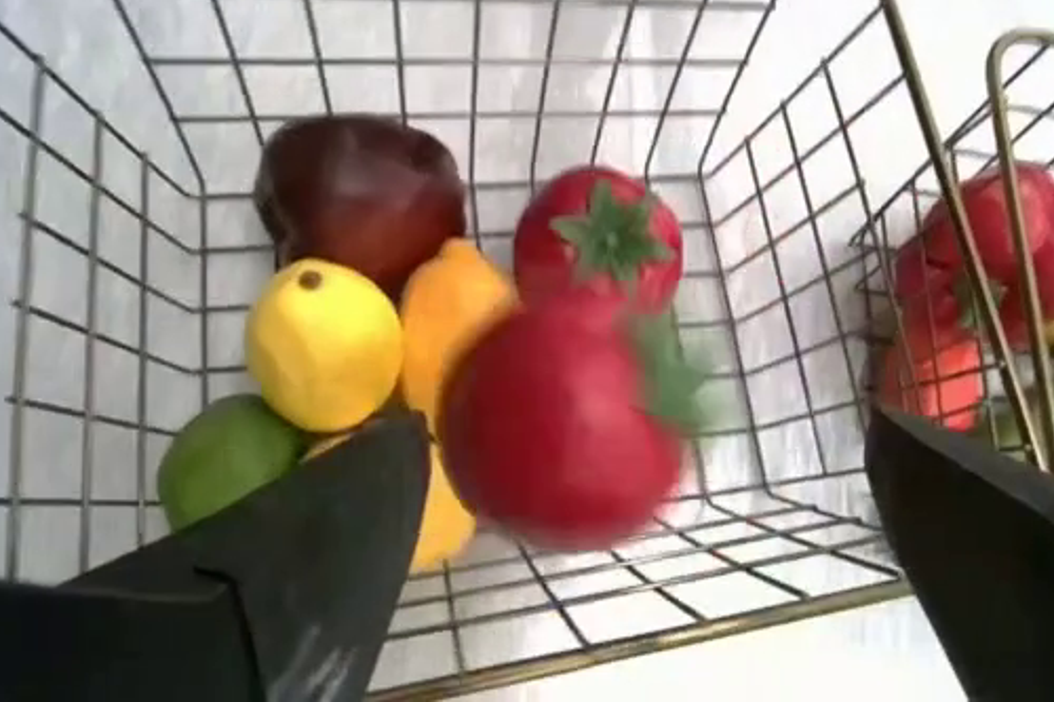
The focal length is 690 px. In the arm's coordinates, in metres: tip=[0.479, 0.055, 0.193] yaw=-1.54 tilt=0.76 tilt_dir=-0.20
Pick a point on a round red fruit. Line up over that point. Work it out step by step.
Round red fruit: pixel (557, 418)
Where the gripper would land: (612, 468)
Offset right in the image ≈ -0.011 m
Offset up in the image ≈ 0.008 m
Image right, in the arm's axes = (cos(yaw), sin(yaw)) = (cos(-1.54), sin(-1.54)) = (0.031, -1.000)
Image up, in the arm's axes = (-sin(yaw), cos(yaw)) = (1.000, 0.031)
Move = offset right · image right + offset up · image up = -0.011 · (0.031, -1.000) + 0.008 · (1.000, 0.031) = (0.008, 0.011) m
Goal = tip + move = (0.479, 0.055) + (0.008, 0.011) = (0.487, 0.066) m
Length of the move = √(0.008² + 0.011²) = 0.014 m
Lined up to begin with (within 0.02 m)? 0.014 < 0.02, so yes
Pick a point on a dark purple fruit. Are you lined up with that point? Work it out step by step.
Dark purple fruit: pixel (357, 197)
Where the gripper would land: (612, 468)
Offset right in the image ≈ -0.069 m
Offset up in the image ≈ 0.109 m
Image right, in the arm's axes = (cos(yaw), sin(yaw)) = (cos(-1.54), sin(-1.54)) = (0.031, -1.000)
Image up, in the arm's axes = (-sin(yaw), cos(yaw)) = (1.000, 0.031)
Move = offset right · image right + offset up · image up = -0.069 · (0.031, -1.000) + 0.109 · (1.000, 0.031) = (0.107, 0.072) m
Goal = tip + move = (0.479, 0.055) + (0.107, 0.072) = (0.586, 0.127) m
Length of the move = √(0.107² + 0.072²) = 0.129 m
Lined up (within 0.02 m)? 0.129 ≥ 0.02, so no
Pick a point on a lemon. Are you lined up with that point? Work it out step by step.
Lemon: pixel (325, 344)
Where the gripper would land: (612, 468)
Offset right in the image ≈ -0.070 m
Offset up in the image ≈ 0.050 m
Image right, in the arm's axes = (cos(yaw), sin(yaw)) = (cos(-1.54), sin(-1.54)) = (0.031, -1.000)
Image up, in the arm's axes = (-sin(yaw), cos(yaw)) = (1.000, 0.031)
Move = offset right · image right + offset up · image up = -0.070 · (0.031, -1.000) + 0.050 · (1.000, 0.031) = (0.048, 0.072) m
Goal = tip + move = (0.479, 0.055) + (0.048, 0.072) = (0.527, 0.127) m
Length of the move = √(0.048² + 0.072²) = 0.087 m
Lined up (within 0.02 m)? 0.087 ≥ 0.02, so no
